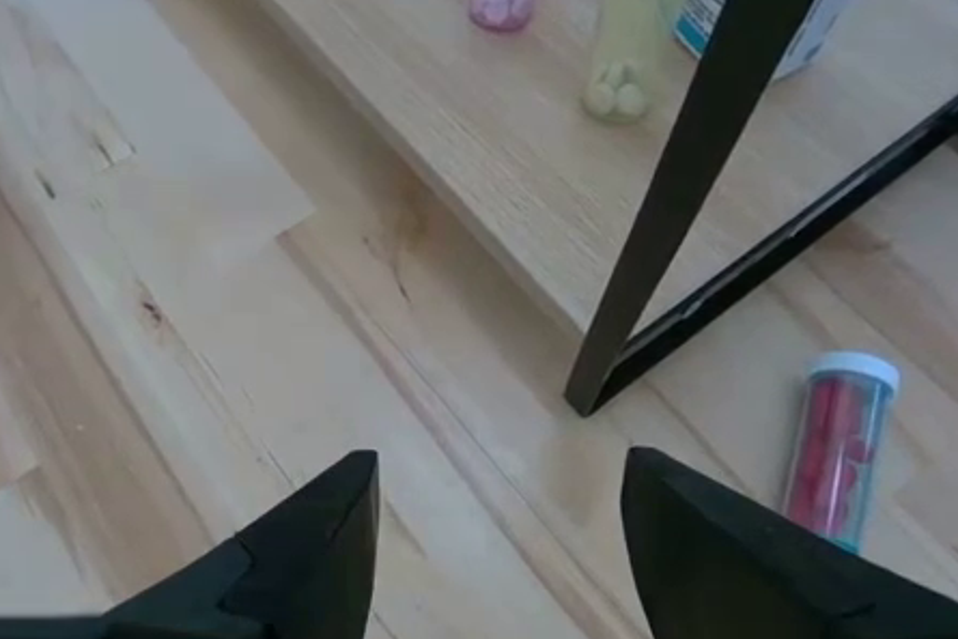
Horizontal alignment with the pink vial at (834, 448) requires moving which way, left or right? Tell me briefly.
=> The pink vial at (834, 448)? right.
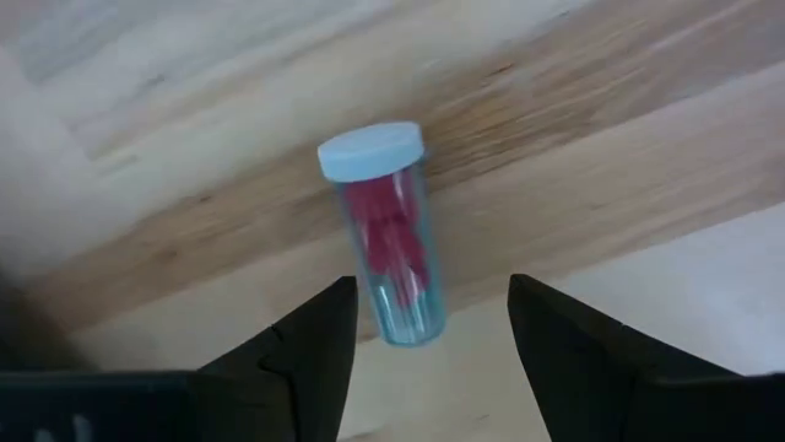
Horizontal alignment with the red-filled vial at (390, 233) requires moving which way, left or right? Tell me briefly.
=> The red-filled vial at (390, 233)? left.
